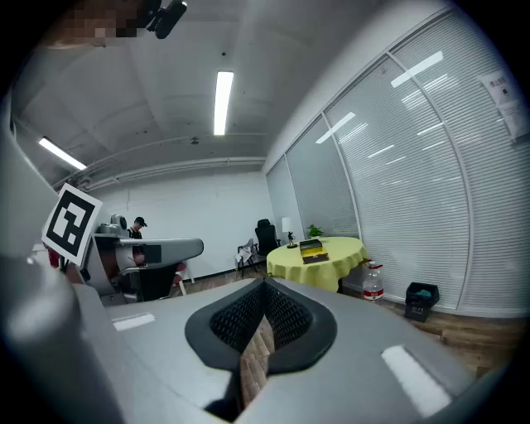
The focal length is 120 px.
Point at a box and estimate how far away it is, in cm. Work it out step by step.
Position in the image: (312, 251)
Opposite edges: (300, 253), (324, 249)
Apparent size = √((324 - 300)² + (253 - 249)²) = 24 px
Actual size ≈ 21.6 cm
Depth = focal length × actual size / apparent size = 120 × 21.6 / 24 = 108.0 cm
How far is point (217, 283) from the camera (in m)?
2.348
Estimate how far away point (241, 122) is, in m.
2.629
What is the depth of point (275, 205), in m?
3.093
